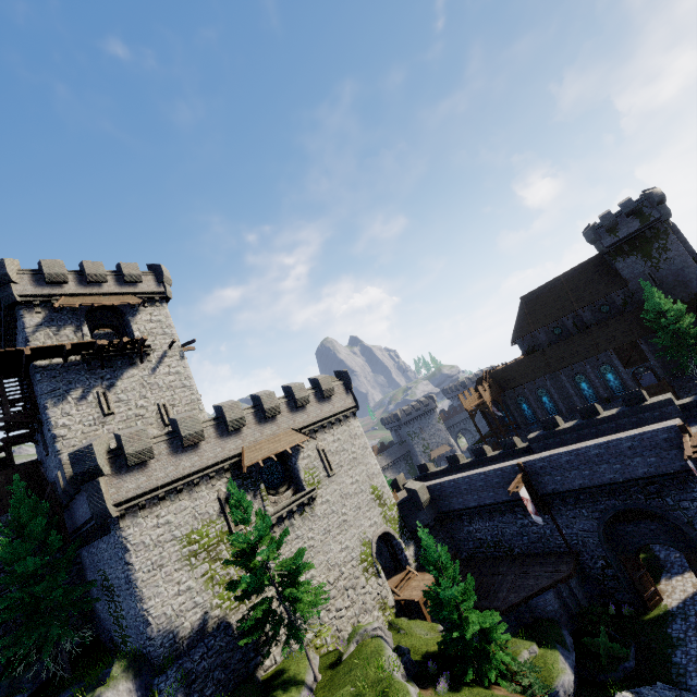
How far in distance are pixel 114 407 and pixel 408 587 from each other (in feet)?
84.1

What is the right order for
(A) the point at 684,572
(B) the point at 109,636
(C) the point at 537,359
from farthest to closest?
(C) the point at 537,359 → (A) the point at 684,572 → (B) the point at 109,636

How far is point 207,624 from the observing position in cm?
1855

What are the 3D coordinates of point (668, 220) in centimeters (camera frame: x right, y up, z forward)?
(3666, 1468, 3997)

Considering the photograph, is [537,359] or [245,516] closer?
[245,516]

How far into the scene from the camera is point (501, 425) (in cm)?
4925

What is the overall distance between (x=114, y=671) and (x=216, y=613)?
4.63 metres

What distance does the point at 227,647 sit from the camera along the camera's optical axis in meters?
18.2

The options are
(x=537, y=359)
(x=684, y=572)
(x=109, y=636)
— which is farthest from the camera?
(x=537, y=359)

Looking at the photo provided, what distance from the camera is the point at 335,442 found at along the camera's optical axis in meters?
29.5

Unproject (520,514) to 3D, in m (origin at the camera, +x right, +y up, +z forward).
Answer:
(13.55, -13.12, 27.53)

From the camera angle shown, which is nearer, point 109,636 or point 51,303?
point 109,636

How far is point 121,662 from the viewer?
16.4 metres

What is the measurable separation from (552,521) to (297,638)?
2002 centimetres

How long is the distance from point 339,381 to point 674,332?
116 ft

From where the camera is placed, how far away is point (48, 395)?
75.3 feet

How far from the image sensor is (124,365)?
26.7 meters

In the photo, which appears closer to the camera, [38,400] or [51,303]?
[38,400]

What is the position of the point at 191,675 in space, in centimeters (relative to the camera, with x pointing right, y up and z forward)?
(-756, -1573, 1675)

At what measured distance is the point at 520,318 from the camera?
52.3 meters

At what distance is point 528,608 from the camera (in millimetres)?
23031

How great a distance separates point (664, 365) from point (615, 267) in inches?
521

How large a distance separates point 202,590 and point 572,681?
64.8ft
